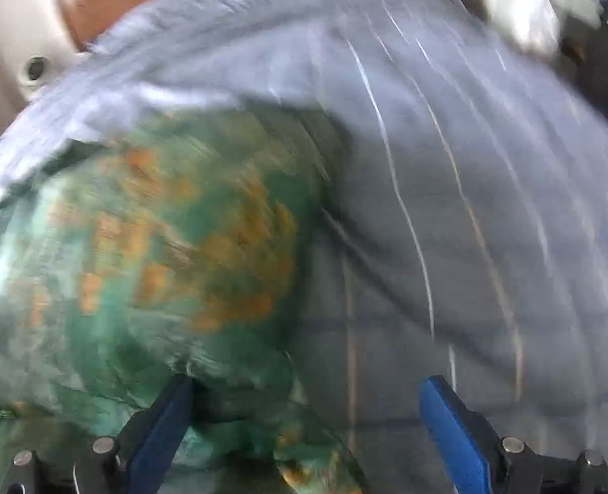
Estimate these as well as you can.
Query: Locate a blue checked sheet and estimate the distance from the camera (metres). Return JSON.
Result: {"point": [510, 248], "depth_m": 0.156}
Query: Looking at this photo, what's the depth of the point at (x=524, y=488), in metres? Return JSON.
Result: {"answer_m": 0.042}
Query: I need the depth offset of the point at (x=193, y=60) relative to the point at (x=478, y=477), please. (Unit: metres) Return JSON.
Result: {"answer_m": 0.387}
